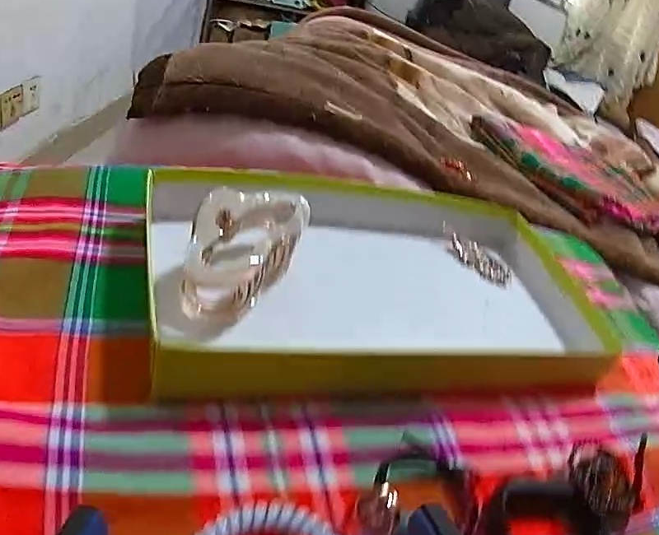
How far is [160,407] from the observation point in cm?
19.2

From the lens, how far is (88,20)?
1.22 meters

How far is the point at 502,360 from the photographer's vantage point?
0.790ft

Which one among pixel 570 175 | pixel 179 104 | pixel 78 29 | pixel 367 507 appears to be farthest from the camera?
pixel 78 29

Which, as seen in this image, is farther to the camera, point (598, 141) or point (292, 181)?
point (598, 141)

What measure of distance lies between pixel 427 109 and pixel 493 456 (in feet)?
2.12

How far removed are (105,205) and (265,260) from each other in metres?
0.13

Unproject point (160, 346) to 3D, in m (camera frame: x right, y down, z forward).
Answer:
(-0.062, 0.028, 0.178)

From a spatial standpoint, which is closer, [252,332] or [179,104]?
[252,332]

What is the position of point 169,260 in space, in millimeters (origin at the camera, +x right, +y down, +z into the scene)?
(-87, -6, 270)

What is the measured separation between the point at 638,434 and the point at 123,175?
0.38 m

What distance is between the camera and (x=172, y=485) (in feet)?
0.54

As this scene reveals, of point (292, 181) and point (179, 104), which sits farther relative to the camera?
point (179, 104)

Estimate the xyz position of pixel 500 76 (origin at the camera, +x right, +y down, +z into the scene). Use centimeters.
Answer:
(61.7, -70.4, 166.1)

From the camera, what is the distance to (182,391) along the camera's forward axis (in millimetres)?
194

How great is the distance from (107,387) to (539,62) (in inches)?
101.82

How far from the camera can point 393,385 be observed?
230 mm

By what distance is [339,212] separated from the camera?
0.34 meters

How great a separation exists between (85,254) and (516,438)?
9.83 inches

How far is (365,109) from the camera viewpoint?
572 mm

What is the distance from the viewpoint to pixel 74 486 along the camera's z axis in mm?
150

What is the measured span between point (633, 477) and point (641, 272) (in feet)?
1.49

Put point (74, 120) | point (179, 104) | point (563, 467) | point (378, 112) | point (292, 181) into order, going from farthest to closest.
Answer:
point (74, 120) → point (378, 112) → point (179, 104) → point (292, 181) → point (563, 467)
